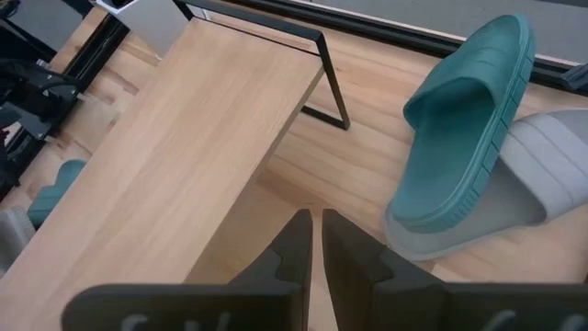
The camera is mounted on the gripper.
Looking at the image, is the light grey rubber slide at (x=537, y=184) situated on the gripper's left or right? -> For the light grey rubber slide at (x=537, y=184), it's right.
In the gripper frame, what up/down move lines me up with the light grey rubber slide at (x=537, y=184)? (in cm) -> The TCP, moving up or down in the gripper's frame to center on the light grey rubber slide at (x=537, y=184), needs to go 4.9 cm down.
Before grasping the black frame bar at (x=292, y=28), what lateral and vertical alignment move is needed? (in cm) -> Shift it 1.1 cm to the left and 7.8 cm up.
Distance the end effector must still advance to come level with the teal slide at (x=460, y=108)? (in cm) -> The teal slide at (x=460, y=108): 21.6 cm.
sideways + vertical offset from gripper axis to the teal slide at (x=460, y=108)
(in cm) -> Correction is 16.6 cm to the right and 0.4 cm up.
